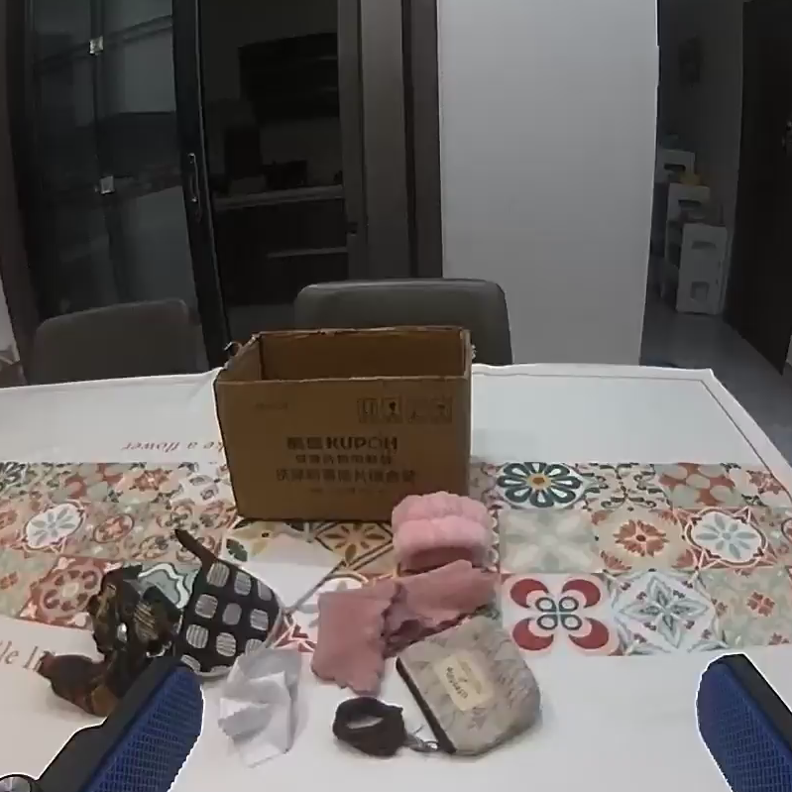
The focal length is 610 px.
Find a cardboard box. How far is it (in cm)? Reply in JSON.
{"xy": [338, 423], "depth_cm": 52.9}
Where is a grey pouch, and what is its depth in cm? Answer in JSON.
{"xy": [476, 692], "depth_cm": 40.2}
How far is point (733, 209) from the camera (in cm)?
326.6
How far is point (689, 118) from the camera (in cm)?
342.0
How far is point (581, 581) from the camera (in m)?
0.515
